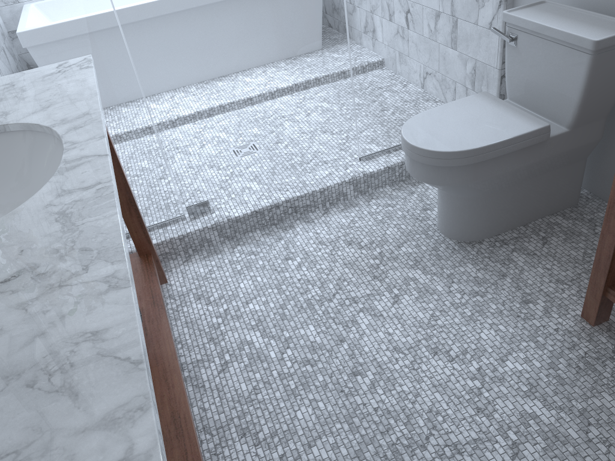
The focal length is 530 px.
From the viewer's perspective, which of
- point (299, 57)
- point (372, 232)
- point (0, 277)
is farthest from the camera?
point (299, 57)

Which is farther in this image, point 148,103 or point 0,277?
point 148,103

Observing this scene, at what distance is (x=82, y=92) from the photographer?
144cm

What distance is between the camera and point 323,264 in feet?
6.82

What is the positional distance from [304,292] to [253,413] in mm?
522

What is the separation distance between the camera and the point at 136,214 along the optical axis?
6.28 ft

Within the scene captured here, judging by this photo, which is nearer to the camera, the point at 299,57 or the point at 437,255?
the point at 437,255

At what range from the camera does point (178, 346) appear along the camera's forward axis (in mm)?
1839

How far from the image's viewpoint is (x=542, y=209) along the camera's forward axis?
2090mm

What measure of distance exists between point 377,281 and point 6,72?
14.4 ft

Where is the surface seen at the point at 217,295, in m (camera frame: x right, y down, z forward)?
(-0.34, 0.25, 2.02)

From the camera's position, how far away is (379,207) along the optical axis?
7.65 feet

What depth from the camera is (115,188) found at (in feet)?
3.28

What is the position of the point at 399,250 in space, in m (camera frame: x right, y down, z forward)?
(0.36, 0.08, 2.08)

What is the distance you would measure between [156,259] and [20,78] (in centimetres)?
77

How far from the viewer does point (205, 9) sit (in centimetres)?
466

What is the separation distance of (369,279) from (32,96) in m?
1.24

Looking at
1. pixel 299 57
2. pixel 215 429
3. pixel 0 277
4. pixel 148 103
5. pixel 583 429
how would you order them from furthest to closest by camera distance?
pixel 299 57 → pixel 148 103 → pixel 215 429 → pixel 583 429 → pixel 0 277

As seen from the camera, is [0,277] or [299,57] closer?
[0,277]

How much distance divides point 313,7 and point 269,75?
0.84 meters

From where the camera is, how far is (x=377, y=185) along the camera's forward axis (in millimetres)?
2423

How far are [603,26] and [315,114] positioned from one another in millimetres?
2903

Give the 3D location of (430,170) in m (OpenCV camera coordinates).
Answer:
(0.42, -0.21, 1.82)
